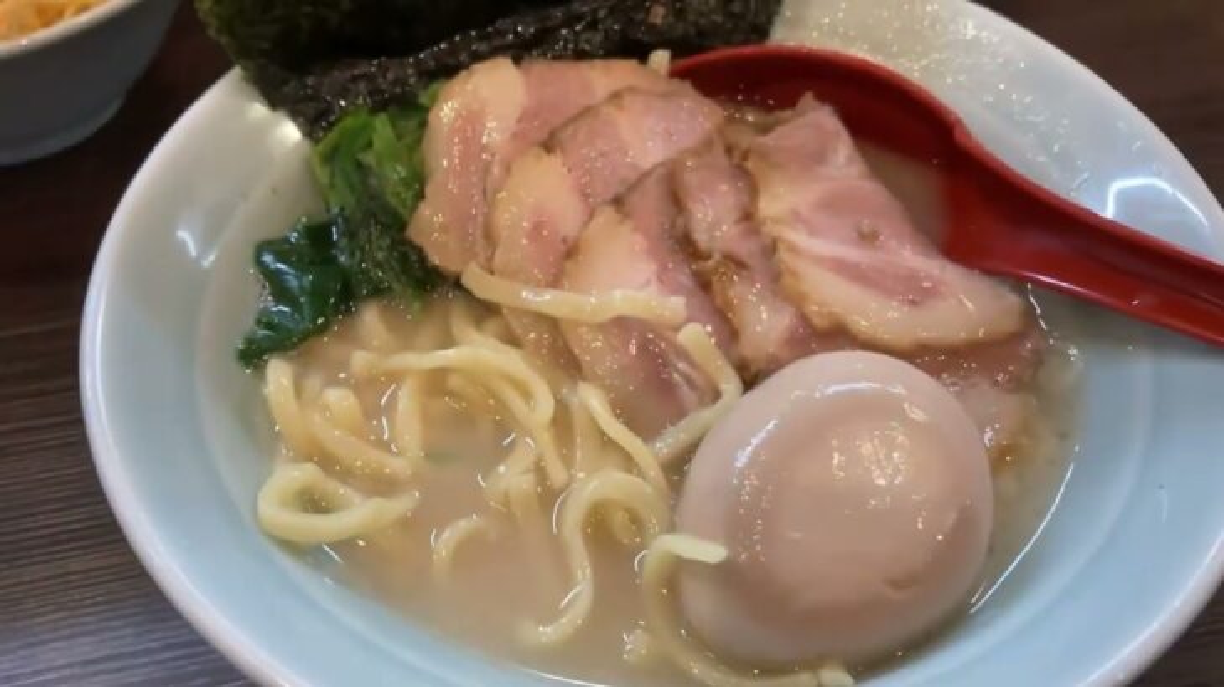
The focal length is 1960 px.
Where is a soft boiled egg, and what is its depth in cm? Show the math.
Position in the image: (835, 513)
Edge pixels: (711, 647), (946, 392)
Size in the image = √((946 - 711)² + (647 - 392)²) = 347 px
Physical size ≈ 5.2 cm
Depth = focal length × physical size / size in the image = 1960 × 5.2 / 347 = 29.4 cm
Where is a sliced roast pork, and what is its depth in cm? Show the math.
Position in the image: (864, 245)
Edge pixels: (753, 141), (978, 342)
Size in the image = √((978 - 753)² + (342 - 141)²) = 302 px
Physical size ≈ 5.2 cm
Depth = focal length × physical size / size in the image = 1960 × 5.2 / 302 = 33.7 cm
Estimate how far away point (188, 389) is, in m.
0.316
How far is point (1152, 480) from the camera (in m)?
0.308
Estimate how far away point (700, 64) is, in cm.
37.2
